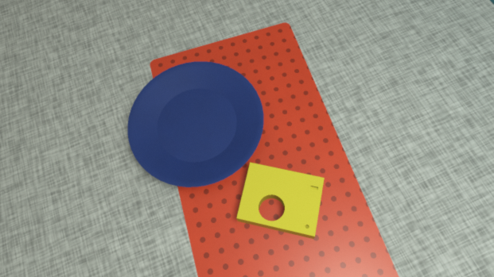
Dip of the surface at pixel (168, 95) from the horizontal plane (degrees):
21 deg
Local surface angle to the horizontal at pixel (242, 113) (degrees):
22 deg
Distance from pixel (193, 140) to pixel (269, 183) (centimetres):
14.6 cm
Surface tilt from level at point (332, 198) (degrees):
0 deg
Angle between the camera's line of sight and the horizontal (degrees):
68 deg
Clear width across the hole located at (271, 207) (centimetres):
3.8 cm
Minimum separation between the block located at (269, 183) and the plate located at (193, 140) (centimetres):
0.5 cm
